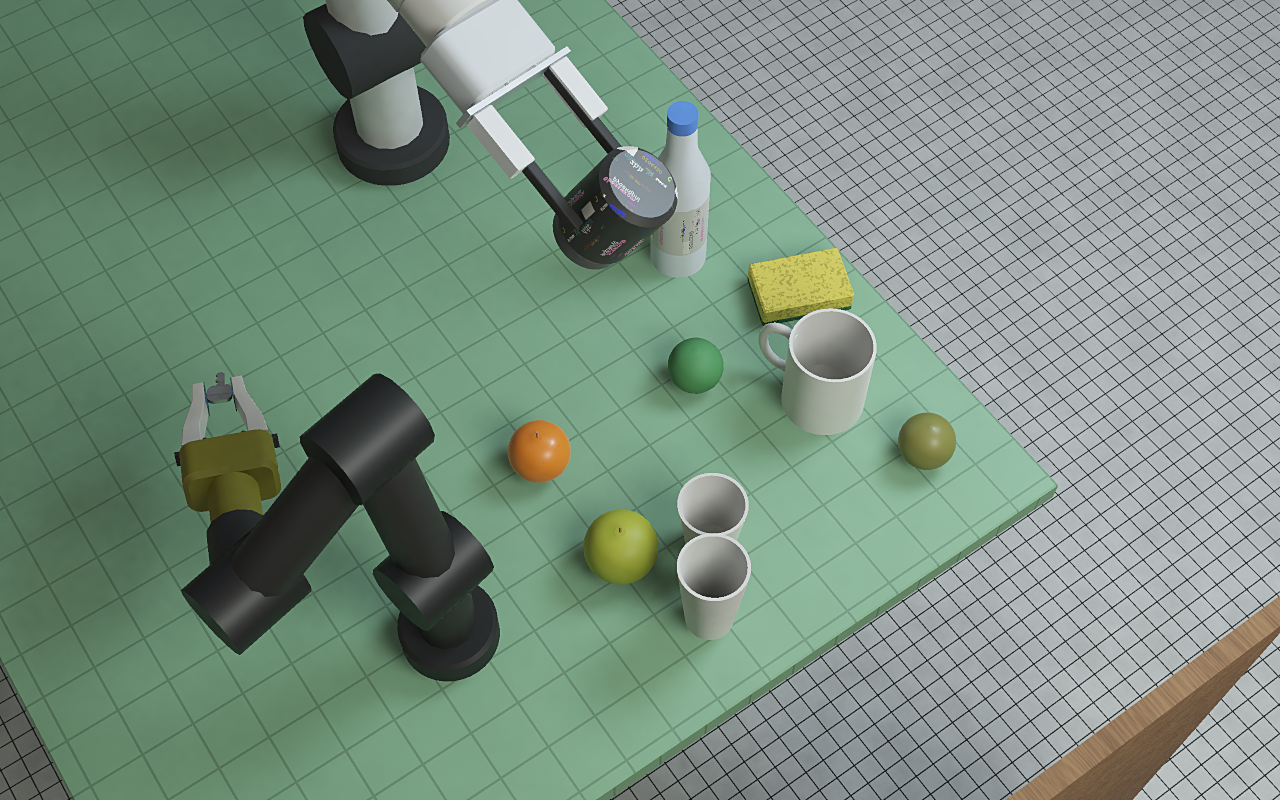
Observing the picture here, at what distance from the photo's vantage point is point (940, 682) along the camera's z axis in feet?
7.195

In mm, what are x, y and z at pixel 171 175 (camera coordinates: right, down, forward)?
(-521, -250, 1796)

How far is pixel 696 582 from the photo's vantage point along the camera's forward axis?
1504 mm

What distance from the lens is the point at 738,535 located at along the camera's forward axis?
1.517 m

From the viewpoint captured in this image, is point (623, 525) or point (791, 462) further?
point (791, 462)

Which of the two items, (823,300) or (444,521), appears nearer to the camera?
(444,521)

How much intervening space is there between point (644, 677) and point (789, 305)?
1.391 ft

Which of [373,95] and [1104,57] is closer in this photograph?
[373,95]

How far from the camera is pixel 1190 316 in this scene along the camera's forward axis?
8.187 ft

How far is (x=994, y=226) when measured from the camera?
2.583m

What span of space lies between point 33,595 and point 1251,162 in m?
2.015

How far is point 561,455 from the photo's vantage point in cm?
156.5

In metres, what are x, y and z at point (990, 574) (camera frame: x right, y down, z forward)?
(0.493, 0.246, 2.274)

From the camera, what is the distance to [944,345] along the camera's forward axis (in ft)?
8.100

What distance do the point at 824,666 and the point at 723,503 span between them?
0.737 meters

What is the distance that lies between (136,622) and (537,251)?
56.3 cm

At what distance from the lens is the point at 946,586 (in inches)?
89.18
